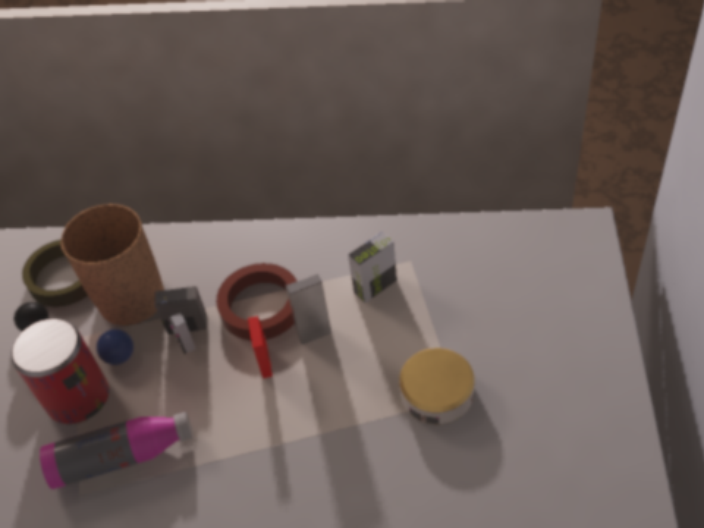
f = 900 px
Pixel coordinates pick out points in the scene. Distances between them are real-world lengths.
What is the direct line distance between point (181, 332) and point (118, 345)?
7.4 cm
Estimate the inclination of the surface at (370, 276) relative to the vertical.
0°
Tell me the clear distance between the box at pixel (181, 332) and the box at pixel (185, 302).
1.1 cm
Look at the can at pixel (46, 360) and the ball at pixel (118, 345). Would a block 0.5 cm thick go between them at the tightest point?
Yes
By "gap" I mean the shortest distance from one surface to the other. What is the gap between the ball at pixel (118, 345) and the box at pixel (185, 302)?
3.9 cm
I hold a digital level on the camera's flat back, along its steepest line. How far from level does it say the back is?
40°
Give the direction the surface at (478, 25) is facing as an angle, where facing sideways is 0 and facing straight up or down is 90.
0°
